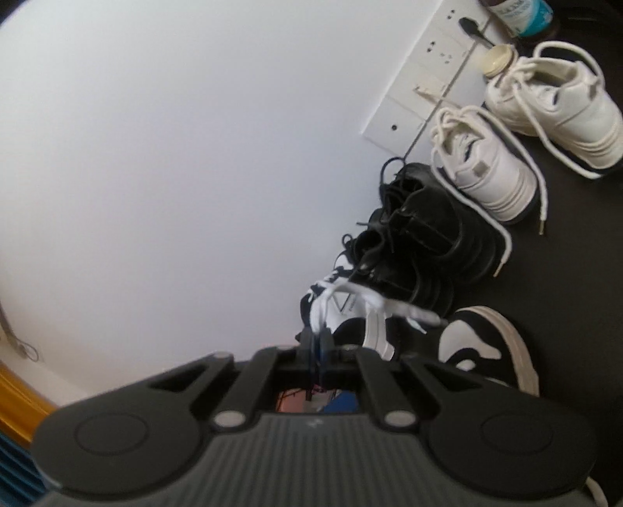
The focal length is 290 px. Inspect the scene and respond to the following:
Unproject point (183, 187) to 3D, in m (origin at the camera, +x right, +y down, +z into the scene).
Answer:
(-0.248, -0.151, 0.500)

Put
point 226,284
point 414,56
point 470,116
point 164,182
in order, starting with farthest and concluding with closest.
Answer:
point 226,284, point 164,182, point 414,56, point 470,116

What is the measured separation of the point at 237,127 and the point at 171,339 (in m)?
0.596

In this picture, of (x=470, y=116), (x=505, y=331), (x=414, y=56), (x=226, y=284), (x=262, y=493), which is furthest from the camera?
(x=226, y=284)

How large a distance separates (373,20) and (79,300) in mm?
997

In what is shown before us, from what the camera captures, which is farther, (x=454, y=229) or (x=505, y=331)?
(x=454, y=229)

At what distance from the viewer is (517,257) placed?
272mm

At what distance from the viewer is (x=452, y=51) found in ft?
1.146

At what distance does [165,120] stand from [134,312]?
1.691 ft

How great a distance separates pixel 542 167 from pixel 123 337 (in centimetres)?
105.4

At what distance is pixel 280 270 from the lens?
61.0 cm

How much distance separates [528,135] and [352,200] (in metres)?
0.333

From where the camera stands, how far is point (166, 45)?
1.101 ft

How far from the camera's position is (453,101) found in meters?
0.405

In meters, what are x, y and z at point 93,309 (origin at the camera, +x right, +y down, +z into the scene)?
(-0.662, 0.130, 0.675)

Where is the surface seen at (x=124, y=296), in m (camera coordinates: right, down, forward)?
(-0.503, 0.080, 0.645)

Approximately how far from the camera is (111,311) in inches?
26.69

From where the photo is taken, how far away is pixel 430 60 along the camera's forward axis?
0.365 meters

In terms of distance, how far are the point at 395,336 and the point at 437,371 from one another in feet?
1.160

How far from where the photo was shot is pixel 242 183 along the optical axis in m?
0.505

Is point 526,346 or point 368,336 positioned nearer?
point 526,346

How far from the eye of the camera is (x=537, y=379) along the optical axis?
19.2 cm

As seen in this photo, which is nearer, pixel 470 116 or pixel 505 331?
pixel 505 331
